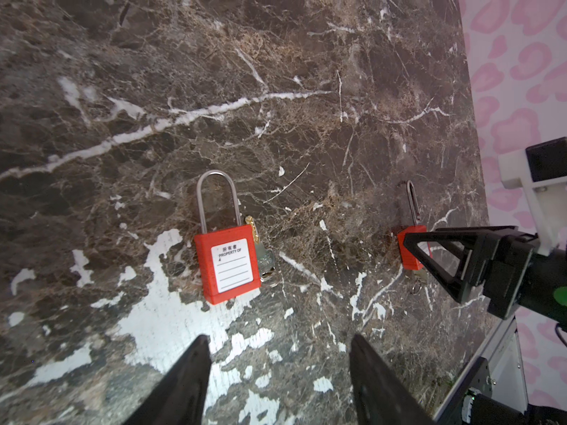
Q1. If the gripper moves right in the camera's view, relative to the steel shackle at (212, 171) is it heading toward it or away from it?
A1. Away from it.

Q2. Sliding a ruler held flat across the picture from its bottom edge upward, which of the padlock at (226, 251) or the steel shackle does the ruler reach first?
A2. The padlock.

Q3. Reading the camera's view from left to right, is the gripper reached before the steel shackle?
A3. No.

